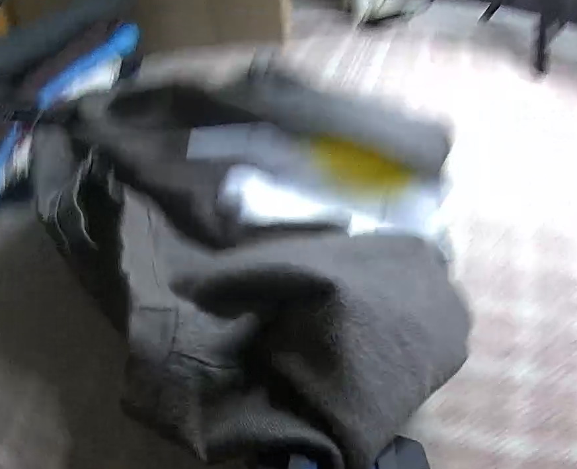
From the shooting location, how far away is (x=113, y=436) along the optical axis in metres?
0.195

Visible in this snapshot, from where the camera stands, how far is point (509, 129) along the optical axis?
310 mm

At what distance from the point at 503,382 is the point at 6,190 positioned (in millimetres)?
500

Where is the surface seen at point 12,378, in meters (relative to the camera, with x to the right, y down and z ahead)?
(-0.205, 0.092, 0.233)

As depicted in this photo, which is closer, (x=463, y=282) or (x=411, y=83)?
(x=463, y=282)

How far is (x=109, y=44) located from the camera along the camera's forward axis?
0.483m

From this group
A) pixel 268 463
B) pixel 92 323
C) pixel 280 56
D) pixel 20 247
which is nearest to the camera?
pixel 268 463

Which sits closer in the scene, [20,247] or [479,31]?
[20,247]

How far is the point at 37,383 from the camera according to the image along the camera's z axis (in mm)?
227

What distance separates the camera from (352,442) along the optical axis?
0.267 feet

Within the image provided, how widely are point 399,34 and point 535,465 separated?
0.490m

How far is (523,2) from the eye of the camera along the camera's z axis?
46.0cm

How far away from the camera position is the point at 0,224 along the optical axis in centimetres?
36.7

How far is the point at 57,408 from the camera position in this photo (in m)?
0.212

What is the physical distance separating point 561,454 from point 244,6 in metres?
0.544

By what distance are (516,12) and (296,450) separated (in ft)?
2.089

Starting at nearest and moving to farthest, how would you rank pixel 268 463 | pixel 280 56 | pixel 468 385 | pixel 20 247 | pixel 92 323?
pixel 268 463, pixel 468 385, pixel 92 323, pixel 20 247, pixel 280 56

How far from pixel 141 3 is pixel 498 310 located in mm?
573

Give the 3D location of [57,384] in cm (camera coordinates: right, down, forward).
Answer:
(-15.5, 9.0, 22.3)

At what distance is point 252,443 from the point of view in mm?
88

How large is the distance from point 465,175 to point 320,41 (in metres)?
0.297

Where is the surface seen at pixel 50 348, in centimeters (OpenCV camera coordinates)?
(-17.0, 7.2, 24.4)
